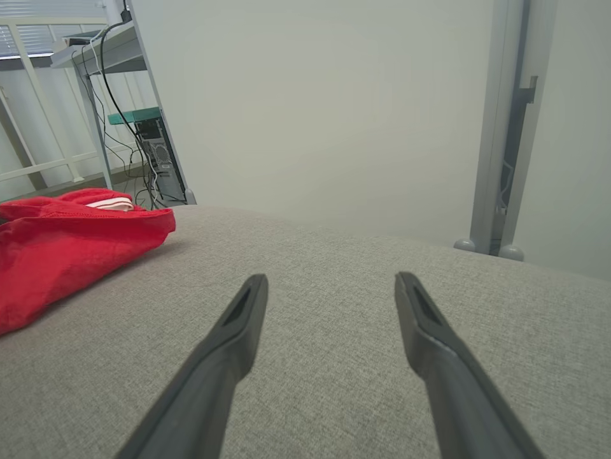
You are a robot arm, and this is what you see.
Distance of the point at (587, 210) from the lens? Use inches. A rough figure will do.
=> around 16 inches
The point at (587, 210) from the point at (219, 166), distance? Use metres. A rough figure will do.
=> around 0.85 metres
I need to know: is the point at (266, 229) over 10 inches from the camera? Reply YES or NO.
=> YES
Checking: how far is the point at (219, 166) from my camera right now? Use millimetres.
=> around 932 millimetres
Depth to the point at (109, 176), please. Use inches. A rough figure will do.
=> around 64 inches
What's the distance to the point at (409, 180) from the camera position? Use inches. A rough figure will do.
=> around 22 inches
